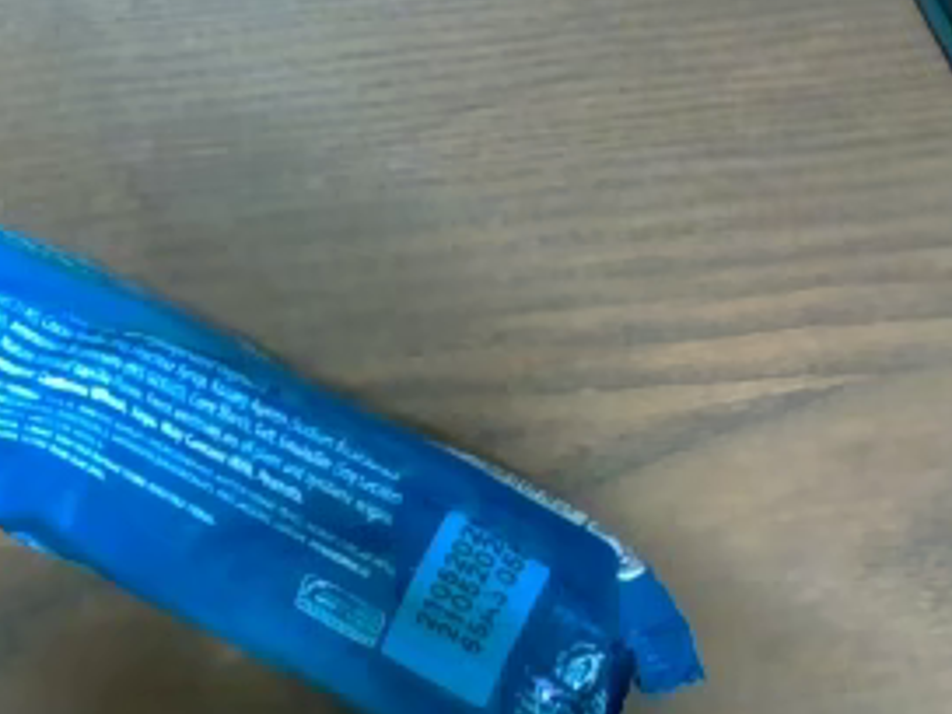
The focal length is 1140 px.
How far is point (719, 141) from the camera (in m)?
0.245
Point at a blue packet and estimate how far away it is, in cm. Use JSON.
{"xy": [376, 561], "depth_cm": 16.6}
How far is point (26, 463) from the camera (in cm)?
18.0
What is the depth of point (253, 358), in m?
0.182
